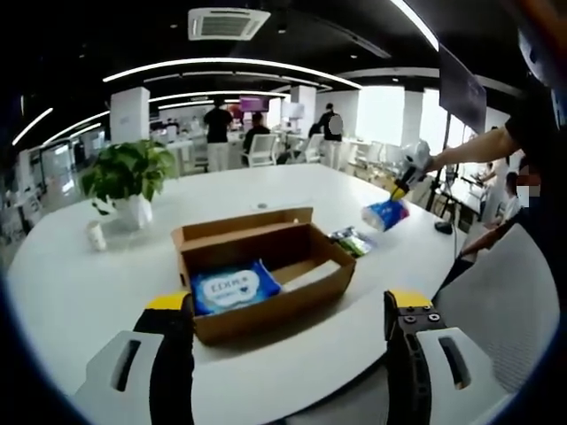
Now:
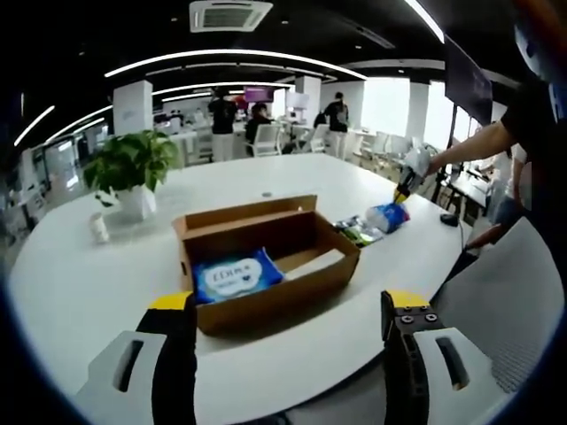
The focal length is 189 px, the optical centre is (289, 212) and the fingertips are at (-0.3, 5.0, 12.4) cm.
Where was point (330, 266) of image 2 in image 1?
[327, 277]
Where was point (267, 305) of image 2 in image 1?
[265, 316]
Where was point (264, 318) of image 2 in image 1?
[262, 328]
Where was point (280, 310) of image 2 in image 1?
[278, 320]
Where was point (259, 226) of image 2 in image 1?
[255, 238]
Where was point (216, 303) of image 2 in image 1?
[215, 314]
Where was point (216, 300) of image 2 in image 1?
[215, 311]
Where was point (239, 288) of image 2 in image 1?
[237, 299]
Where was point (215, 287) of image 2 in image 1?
[213, 298]
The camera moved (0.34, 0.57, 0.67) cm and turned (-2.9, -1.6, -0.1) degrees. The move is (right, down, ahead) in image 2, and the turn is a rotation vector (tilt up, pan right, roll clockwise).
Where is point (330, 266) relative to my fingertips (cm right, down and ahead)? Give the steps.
In image 1: (327, 277)
Lens distortion: small
Corrected for the turn = (327, 277) rotated by (2.9, 1.6, 0.1) degrees = (332, 267)
Disparity in x = 332 - 330 = 2 px, too small to triangulate
Depth ≈ 28.3 cm
Right of the camera ≈ 6.5 cm
Down from the camera ≈ 8.4 cm
From the fingertips = (right, down, depth) - fingertips = (6.5, 8.4, 28.3) - (-0.3, 5.0, 12.4) = (6.8, 3.4, 15.9) cm
Between the fingers? no
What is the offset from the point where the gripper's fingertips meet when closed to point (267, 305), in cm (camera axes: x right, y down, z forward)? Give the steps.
In image 1: (265, 316)
Lens distortion: too large to triangulate
Depth ≈ 25.7 cm
Right of the camera ≈ -3.4 cm
Down from the camera ≈ 14.0 cm
From the fingertips = (right, down, depth) - fingertips = (-3.4, 14.0, 25.7) - (-0.3, 5.0, 12.4) = (-3.1, 9.0, 13.3) cm
Between the fingers? no
